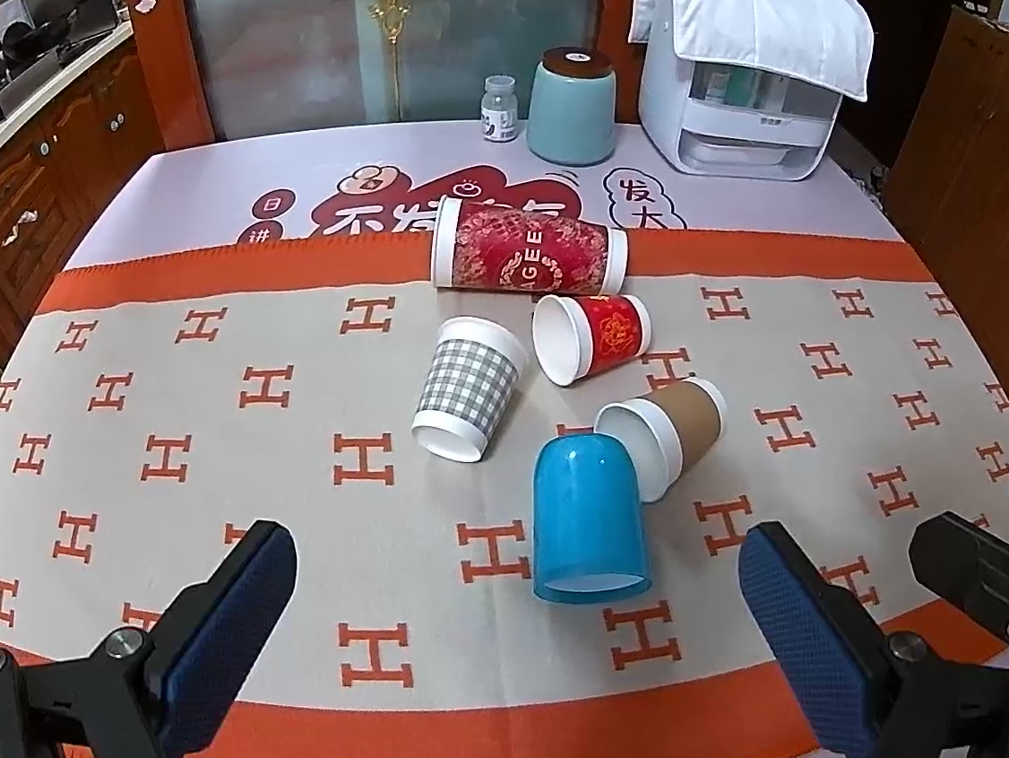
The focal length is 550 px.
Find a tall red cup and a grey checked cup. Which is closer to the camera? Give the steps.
Tall red cup: at (530, 257), depth ≈ 46.3 cm
Grey checked cup: at (467, 390), depth ≈ 37.1 cm
Compare the depths: 37.1 < 46.3
Closer: grey checked cup
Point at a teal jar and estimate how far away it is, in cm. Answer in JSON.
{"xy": [572, 108], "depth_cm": 60.7}
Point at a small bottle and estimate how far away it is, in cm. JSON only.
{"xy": [500, 109], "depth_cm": 66.9}
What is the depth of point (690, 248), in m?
0.57
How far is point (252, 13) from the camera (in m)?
0.61
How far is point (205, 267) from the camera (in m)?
0.53
